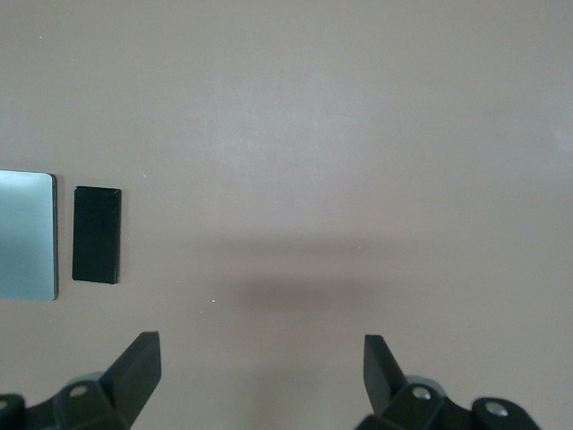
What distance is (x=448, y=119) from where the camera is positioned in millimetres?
548

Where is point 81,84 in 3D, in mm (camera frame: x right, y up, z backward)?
(-325, 206, -537)

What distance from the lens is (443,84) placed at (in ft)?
1.78

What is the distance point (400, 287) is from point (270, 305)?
0.724 feet

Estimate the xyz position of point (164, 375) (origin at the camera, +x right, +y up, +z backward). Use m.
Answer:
(-0.216, -0.276, -0.596)

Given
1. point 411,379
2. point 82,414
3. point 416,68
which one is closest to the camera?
point 82,414

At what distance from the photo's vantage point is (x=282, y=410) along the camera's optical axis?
60.5 centimetres

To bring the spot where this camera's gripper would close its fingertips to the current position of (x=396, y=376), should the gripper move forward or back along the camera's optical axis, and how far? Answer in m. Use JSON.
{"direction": "back", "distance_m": 0.049}

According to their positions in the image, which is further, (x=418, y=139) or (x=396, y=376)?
(x=418, y=139)

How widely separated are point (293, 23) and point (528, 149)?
42.5 centimetres

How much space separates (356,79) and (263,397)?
21.83 inches

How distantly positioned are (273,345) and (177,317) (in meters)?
0.17

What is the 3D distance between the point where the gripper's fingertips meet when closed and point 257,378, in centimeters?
48.9

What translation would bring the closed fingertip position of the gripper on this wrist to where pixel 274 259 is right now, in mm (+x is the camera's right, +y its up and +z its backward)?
(-13, -11, -411)

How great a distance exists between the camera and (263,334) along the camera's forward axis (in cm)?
58.9

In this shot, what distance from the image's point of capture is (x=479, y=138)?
552 millimetres

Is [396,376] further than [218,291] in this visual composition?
No

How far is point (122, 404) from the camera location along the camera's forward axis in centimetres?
11.7

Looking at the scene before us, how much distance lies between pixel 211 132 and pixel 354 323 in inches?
15.54

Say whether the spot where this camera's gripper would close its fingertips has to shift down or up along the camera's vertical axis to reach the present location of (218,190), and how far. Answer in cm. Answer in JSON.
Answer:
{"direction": "up", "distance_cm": 10.2}

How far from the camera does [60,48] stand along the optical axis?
53.0 cm

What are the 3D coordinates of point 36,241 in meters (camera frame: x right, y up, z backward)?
(-0.413, -0.041, -0.562)

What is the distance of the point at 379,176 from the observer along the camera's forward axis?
0.56 metres

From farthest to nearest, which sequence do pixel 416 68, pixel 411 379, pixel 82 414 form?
pixel 411 379 → pixel 416 68 → pixel 82 414

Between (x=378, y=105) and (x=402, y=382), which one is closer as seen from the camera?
(x=402, y=382)

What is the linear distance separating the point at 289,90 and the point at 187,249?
30.3 centimetres

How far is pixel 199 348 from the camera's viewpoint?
59.1cm
